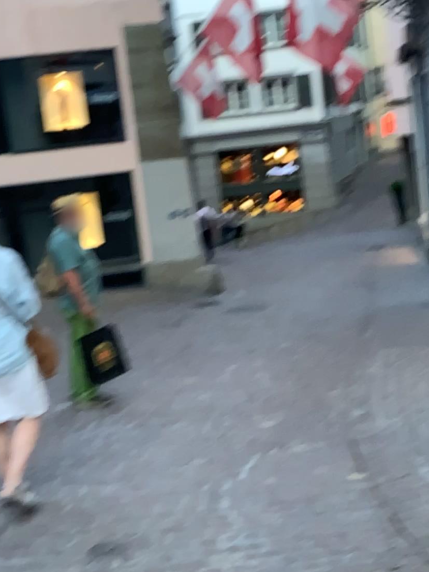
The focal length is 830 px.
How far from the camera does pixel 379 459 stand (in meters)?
4.34

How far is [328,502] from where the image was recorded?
13.0 ft

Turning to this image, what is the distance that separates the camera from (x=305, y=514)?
3858 mm

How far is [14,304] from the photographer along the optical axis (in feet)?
14.3

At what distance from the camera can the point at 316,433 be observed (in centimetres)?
474

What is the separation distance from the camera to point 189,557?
357cm

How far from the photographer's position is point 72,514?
4244 millimetres

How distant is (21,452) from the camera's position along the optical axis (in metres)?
4.40
